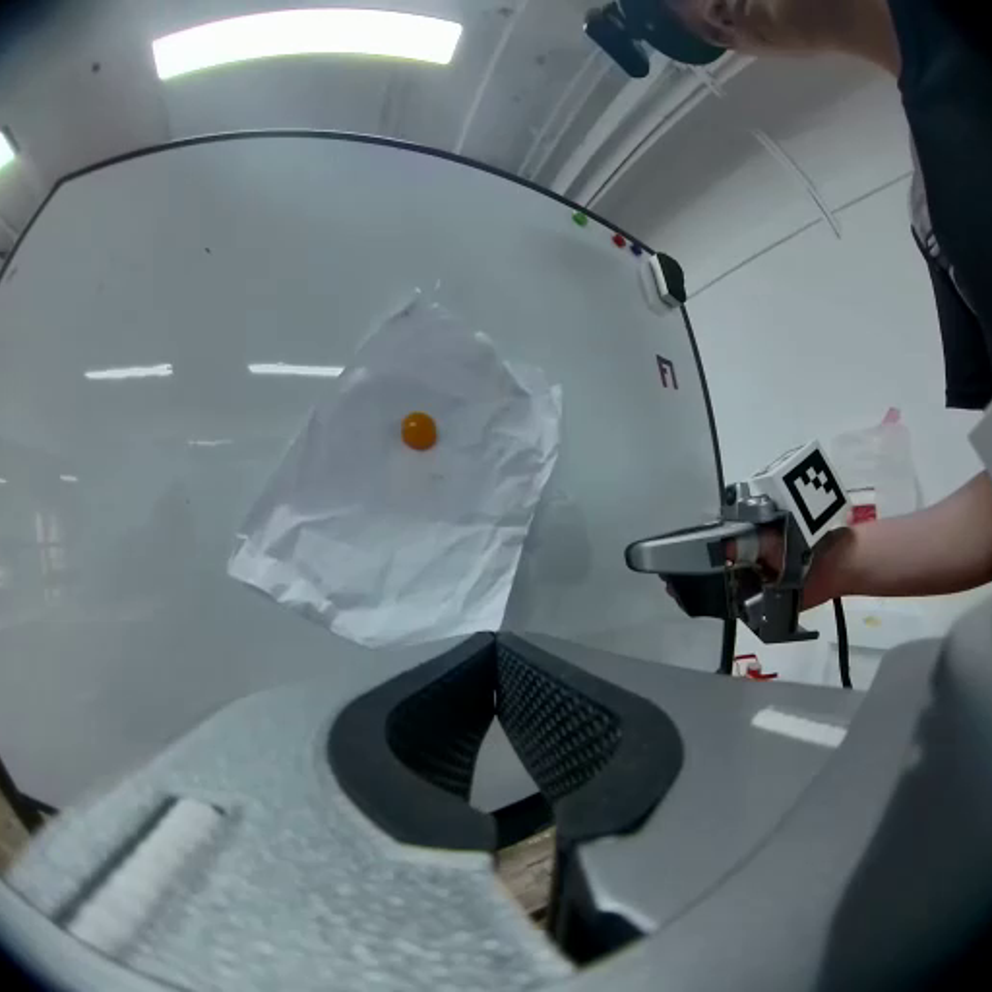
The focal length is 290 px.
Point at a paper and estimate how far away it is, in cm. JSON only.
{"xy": [405, 495], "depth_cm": 23.8}
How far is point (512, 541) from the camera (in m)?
0.259
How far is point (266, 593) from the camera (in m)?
0.185
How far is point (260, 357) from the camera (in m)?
0.197
